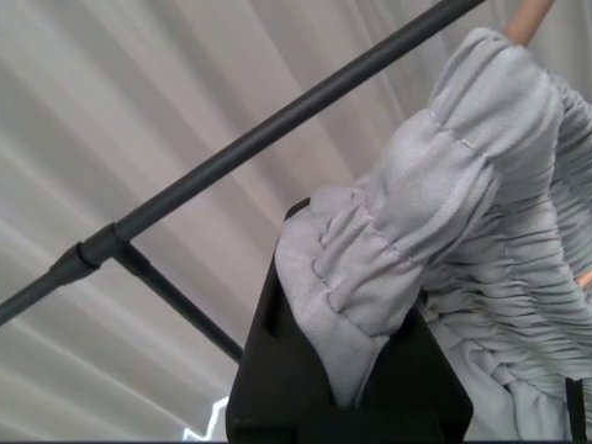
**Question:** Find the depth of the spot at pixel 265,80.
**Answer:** 986mm.

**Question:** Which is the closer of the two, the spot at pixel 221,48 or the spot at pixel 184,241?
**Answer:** The spot at pixel 221,48.

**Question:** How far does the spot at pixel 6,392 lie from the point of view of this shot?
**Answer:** 1247mm.

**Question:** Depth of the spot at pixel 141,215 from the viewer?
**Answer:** 426mm.

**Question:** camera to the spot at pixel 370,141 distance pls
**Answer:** 1185mm.

